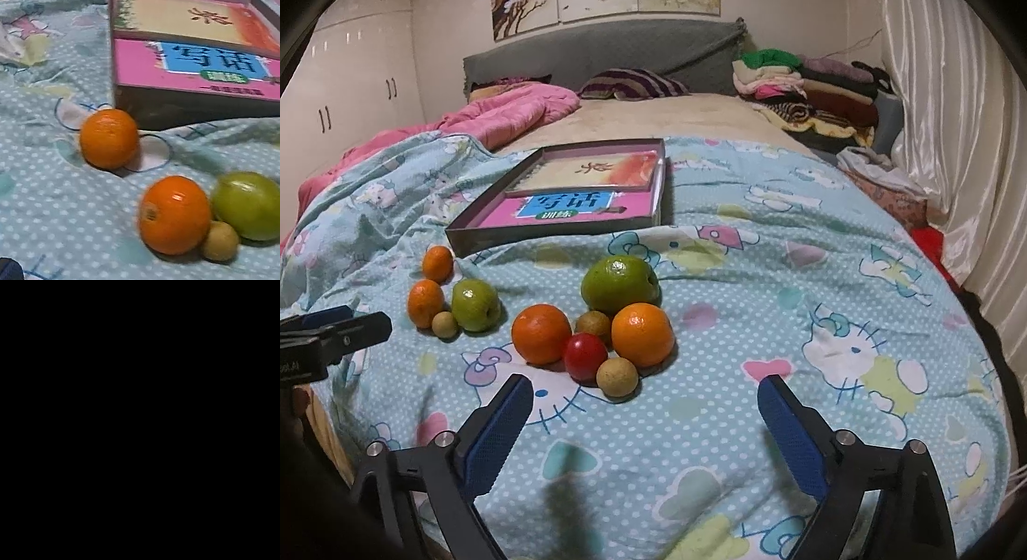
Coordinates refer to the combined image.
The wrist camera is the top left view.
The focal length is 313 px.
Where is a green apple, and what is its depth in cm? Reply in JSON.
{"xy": [251, 204], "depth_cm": 17.0}
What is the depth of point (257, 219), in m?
0.170
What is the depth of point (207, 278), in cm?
15.3
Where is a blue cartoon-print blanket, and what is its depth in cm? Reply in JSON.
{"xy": [5, 181], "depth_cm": 16.1}
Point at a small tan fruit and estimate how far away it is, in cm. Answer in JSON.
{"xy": [220, 241], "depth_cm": 16.4}
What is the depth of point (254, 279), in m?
0.153
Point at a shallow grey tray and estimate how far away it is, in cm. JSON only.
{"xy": [224, 107], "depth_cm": 21.4}
